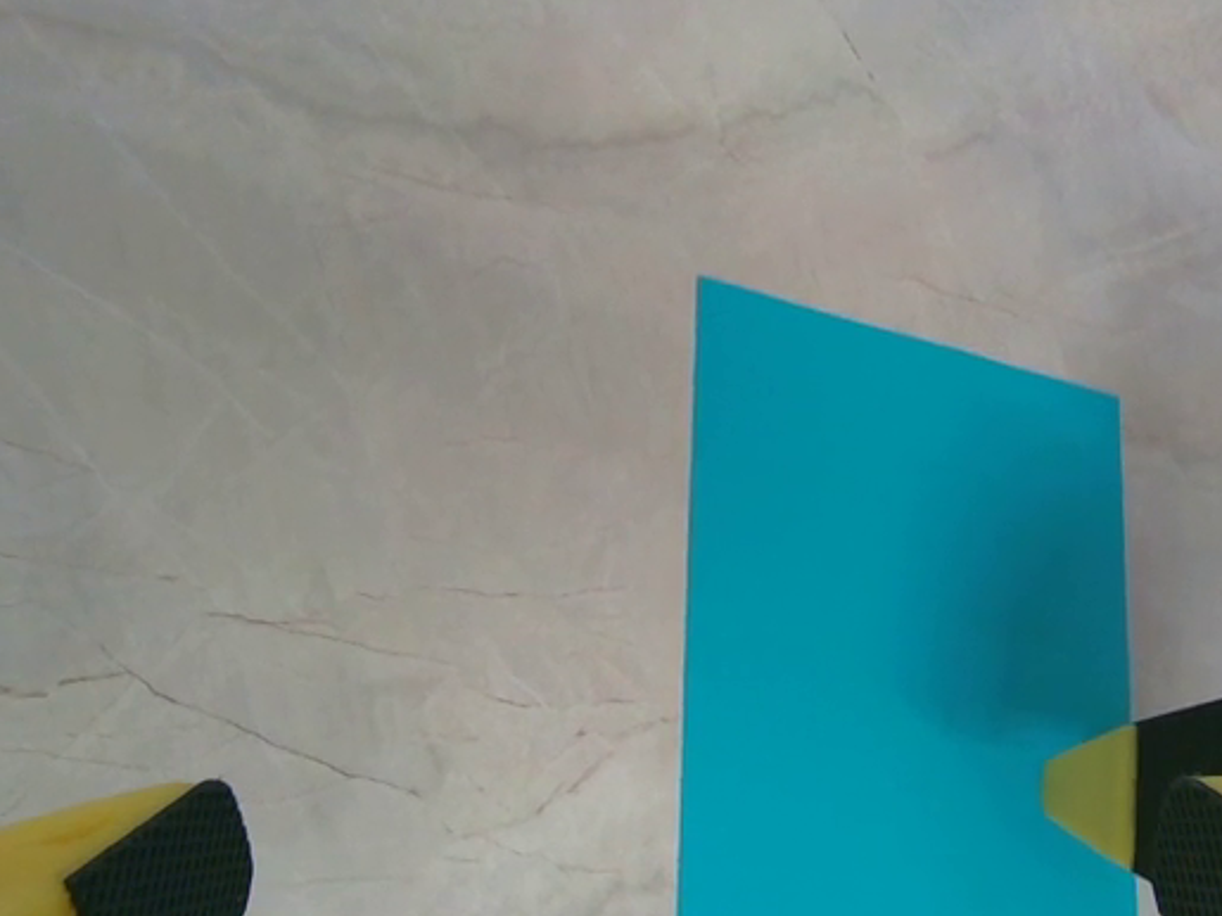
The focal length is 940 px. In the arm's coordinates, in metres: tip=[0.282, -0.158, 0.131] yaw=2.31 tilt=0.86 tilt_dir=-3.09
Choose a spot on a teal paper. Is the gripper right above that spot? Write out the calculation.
Teal paper: at (905, 575)
Going straight down, the gripper lands at: (348, 739)
Gap right in the image ≈ 0.158 m
Gap up in the image ≈ 0.037 m
Image right, in the arm's axes = (cos(yaw), sin(yaw)) = (cos(2.31), sin(2.31)) = (-0.674, 0.739)
Image up, in the arm's axes = (-sin(yaw), cos(yaw)) = (-0.739, -0.674)
Move = gap right × image right + gap up × image up = 0.158 × (-0.674, 0.739) + 0.037 × (-0.739, -0.674) = (-0.134, 0.092) m
Goal = tip + move = (0.282, -0.158) + (-0.134, 0.092) = (0.148, -0.066) m
Distance to move = √((-0.134)² + 0.092²) = 0.163 m
Lined up (within 0.02 m)? 0.163 ≥ 0.02, so no
